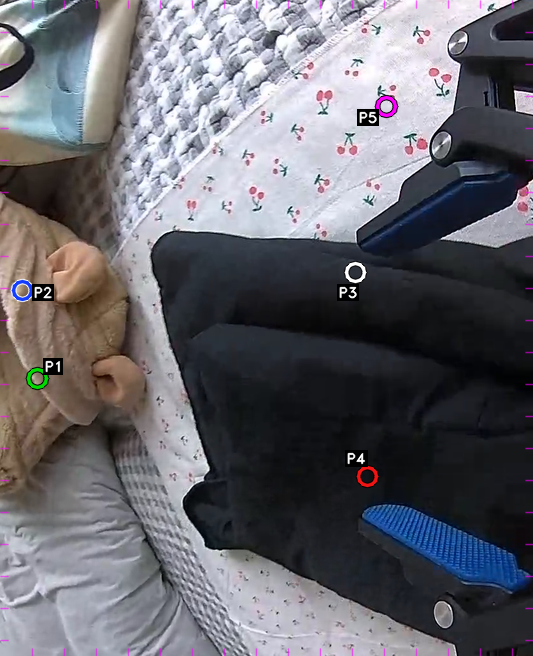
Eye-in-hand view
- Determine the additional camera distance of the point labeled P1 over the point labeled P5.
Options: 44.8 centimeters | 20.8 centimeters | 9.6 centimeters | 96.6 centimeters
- 20.8 centimeters
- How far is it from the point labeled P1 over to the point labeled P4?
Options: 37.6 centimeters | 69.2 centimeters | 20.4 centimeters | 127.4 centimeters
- 37.6 centimeters
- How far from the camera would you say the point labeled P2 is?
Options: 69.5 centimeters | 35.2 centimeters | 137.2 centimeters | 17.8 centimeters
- 35.2 centimeters
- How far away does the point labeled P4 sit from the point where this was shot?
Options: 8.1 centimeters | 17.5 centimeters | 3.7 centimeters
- 17.5 centimeters
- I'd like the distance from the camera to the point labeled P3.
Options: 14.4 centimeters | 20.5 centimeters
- 14.4 centimeters
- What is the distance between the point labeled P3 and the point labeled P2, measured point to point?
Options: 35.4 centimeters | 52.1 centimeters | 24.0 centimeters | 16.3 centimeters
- 35.4 centimeters
